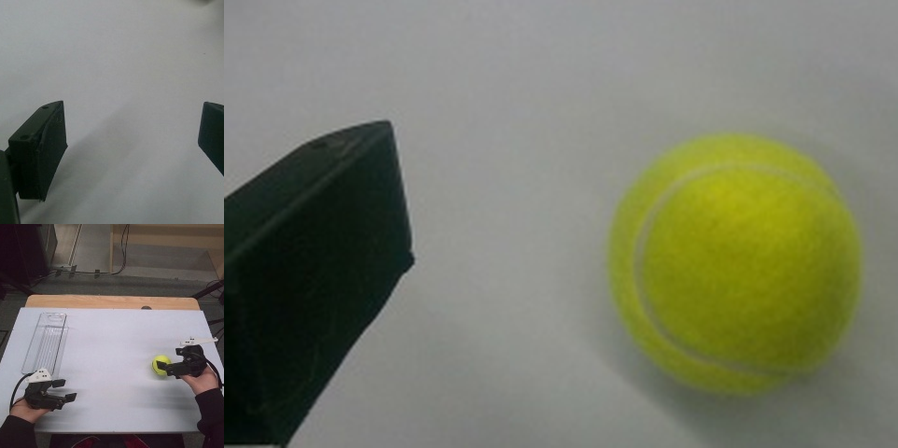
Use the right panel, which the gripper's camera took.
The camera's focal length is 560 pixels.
Q: width check, the tennis ball at [735, 261] vs 90 mm: is it wider
A: No.
Q: Looking at this photo, what's the depth of the tennis ball at [735, 261]? Report lengths in mm.
A: The estimated depth of the tennis ball at [735, 261] from the camera is 118 mm.
